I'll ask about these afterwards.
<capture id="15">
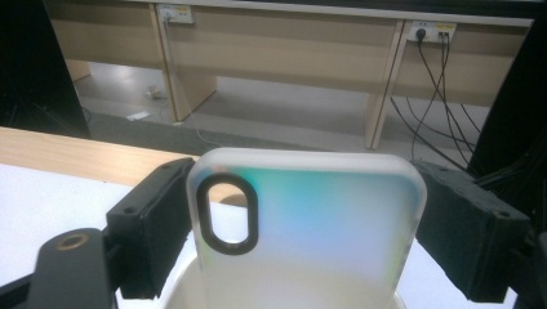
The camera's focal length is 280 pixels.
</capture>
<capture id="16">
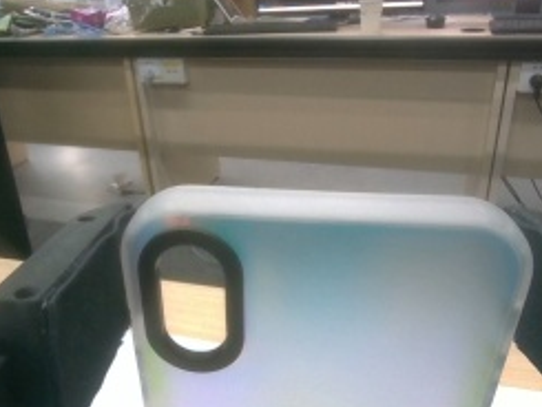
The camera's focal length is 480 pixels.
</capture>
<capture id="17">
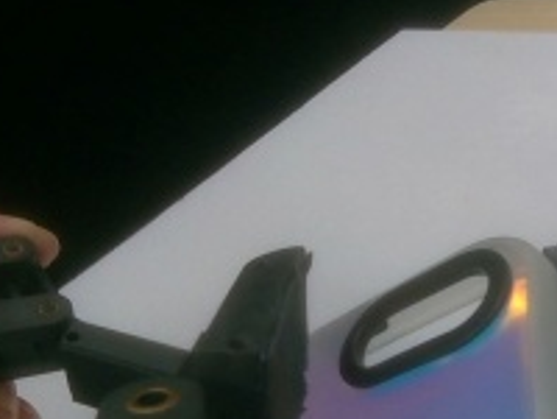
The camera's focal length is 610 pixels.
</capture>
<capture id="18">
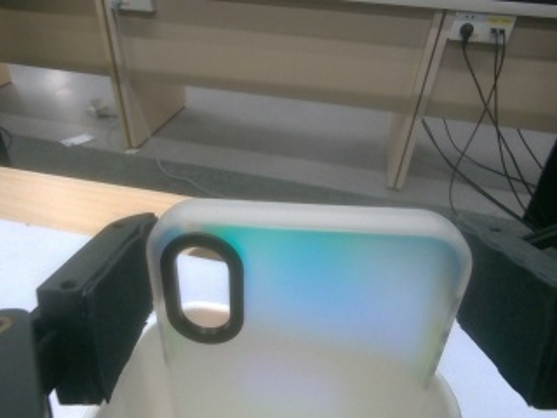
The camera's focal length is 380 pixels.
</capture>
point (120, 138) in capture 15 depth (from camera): 1.60 meters
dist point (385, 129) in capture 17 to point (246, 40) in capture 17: 0.74 meters
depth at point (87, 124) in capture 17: 0.93 meters
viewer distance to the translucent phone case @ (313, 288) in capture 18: 0.08 meters
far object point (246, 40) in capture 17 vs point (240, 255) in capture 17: Point (246, 40) in capture 17
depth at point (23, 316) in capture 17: 0.15 meters
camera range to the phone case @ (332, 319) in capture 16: 0.08 meters
